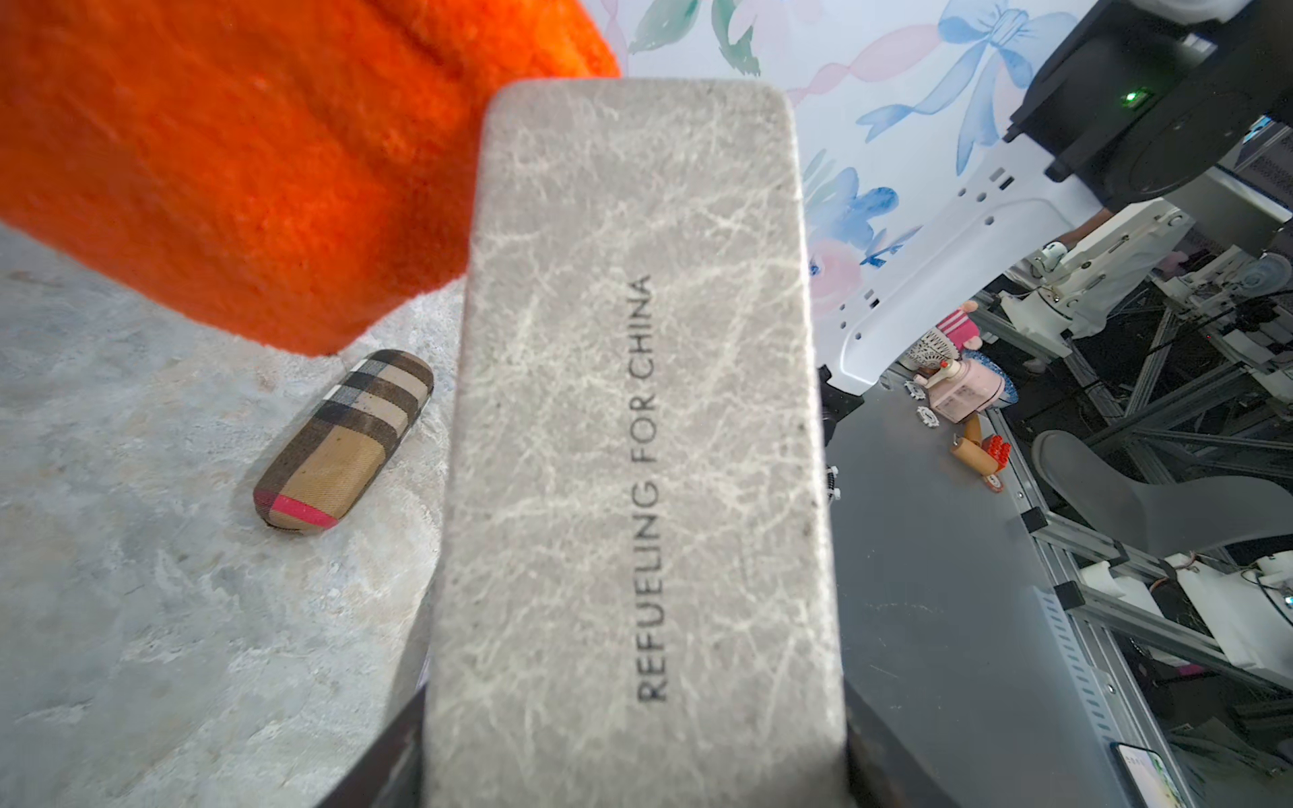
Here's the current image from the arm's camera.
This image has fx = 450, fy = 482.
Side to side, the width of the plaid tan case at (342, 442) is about 63 millimetres.
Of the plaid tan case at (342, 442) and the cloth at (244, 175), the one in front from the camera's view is the cloth.
